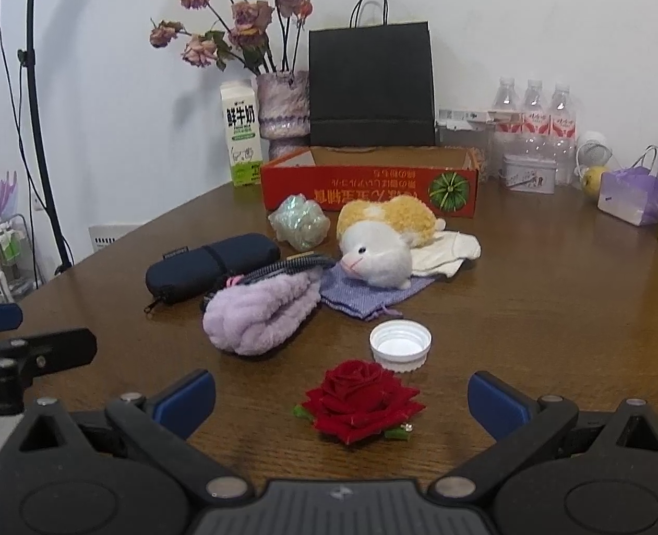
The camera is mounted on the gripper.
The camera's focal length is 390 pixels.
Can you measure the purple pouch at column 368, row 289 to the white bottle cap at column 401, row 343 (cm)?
Roughly 9.5 cm in a straight line.
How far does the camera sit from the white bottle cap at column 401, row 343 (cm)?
That's 24.9 cm.
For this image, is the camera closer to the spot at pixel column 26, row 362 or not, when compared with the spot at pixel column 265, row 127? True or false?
true
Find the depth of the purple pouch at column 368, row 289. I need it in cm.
Around 33.8 cm.
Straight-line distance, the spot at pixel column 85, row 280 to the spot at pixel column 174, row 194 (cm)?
It's about 72.2 cm.
